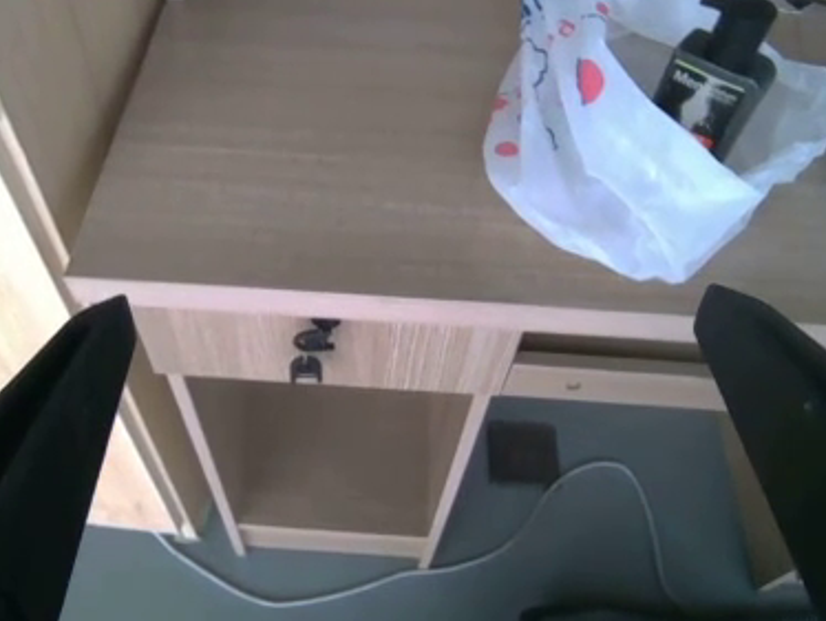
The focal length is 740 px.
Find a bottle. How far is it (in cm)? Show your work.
Position in the image: (714, 82)
Opposite edges: (679, 47), (766, 91)
Size in pixels = sqrt((766 - 679)**2 + (91 - 47)**2) = 97 px
True size ~ 5.9 cm
Depth = focal length * true size / size in pixels = 740 * 5.9 / 97 = 45.0 cm
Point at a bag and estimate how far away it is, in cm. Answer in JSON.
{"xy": [606, 177], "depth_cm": 45.0}
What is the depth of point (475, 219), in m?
0.509
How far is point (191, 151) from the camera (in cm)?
54.3
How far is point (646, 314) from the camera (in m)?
0.467
